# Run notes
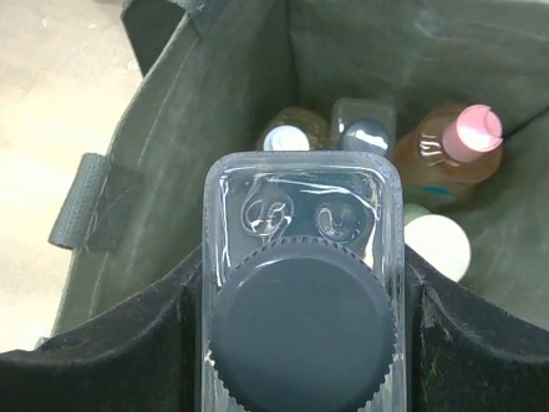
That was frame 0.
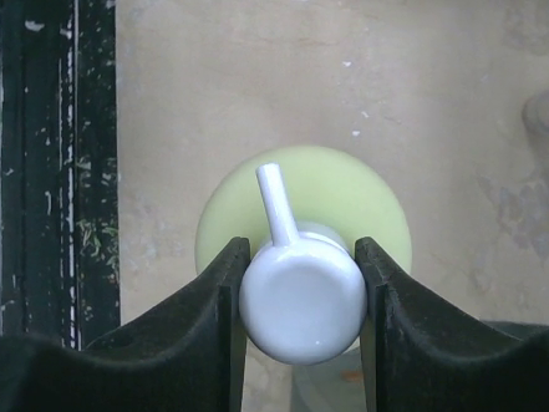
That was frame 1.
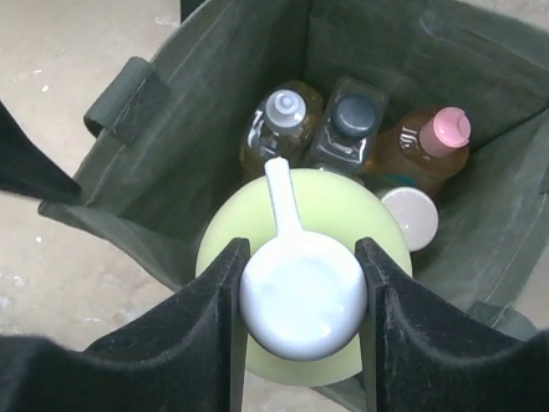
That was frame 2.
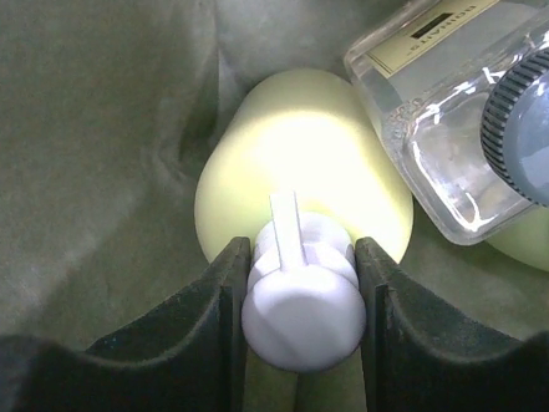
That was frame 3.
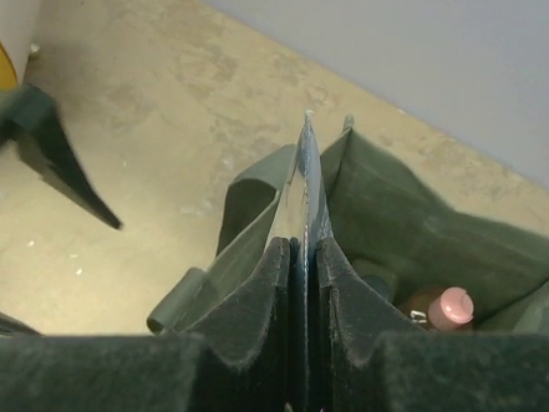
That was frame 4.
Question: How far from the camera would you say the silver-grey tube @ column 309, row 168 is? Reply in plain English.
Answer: Measured from the camera, the silver-grey tube @ column 309, row 168 is 5.2 inches away.

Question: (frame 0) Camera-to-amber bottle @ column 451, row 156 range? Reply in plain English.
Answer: The depth of the amber bottle @ column 451, row 156 is 12.6 inches.

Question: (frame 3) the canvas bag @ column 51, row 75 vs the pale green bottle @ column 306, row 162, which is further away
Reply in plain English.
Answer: Between the canvas bag @ column 51, row 75 and the pale green bottle @ column 306, row 162, the greater distance from the camera belongs to the pale green bottle.

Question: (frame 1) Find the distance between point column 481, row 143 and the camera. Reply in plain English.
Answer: Point column 481, row 143 has a depth from the camera of 19.9 inches.

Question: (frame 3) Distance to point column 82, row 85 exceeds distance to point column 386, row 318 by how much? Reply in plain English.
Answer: How much farther point column 82, row 85 is than point column 386, row 318 from the camera: 1.6 inches.

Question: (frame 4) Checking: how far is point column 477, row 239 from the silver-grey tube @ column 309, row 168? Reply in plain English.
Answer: Going straight from point column 477, row 239 to the silver-grey tube @ column 309, row 168 covers 11.0 inches.

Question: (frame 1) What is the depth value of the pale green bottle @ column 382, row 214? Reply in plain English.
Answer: The photo places the pale green bottle @ column 382, row 214 at a depth of 6.3 inches.

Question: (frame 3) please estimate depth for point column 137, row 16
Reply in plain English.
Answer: The distance between the lens and point column 137, row 16 is 6.5 inches.

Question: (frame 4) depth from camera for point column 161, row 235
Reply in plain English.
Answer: The camera depth at point column 161, row 235 is 24.9 inches.

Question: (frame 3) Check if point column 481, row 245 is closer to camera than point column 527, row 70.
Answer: nope

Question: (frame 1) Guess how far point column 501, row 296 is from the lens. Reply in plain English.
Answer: The photo places point column 501, row 296 at a depth of 19.7 inches.

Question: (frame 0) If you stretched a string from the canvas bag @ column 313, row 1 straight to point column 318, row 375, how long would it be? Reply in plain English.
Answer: Going straight from the canvas bag @ column 313, row 1 to point column 318, row 375 covers 10.4 inches.

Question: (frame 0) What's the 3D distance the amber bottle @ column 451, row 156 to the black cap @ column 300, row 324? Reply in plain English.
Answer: The amber bottle @ column 451, row 156 and the black cap @ column 300, row 324 sit about 10.4 inches from each other.

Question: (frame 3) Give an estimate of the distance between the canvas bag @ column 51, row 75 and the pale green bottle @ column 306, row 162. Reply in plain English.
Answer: In the real scene, the canvas bag @ column 51, row 75 and the pale green bottle @ column 306, row 162 are separated by 3.1 inches, point to point.

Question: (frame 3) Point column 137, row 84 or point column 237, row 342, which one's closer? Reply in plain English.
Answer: The nearer to the camera, of point column 237, row 342 and point column 137, row 84, is point column 237, row 342.

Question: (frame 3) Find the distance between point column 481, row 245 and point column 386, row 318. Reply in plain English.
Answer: The distance separating point column 481, row 245 and point column 386, row 318 is roughly 5.4 inches.

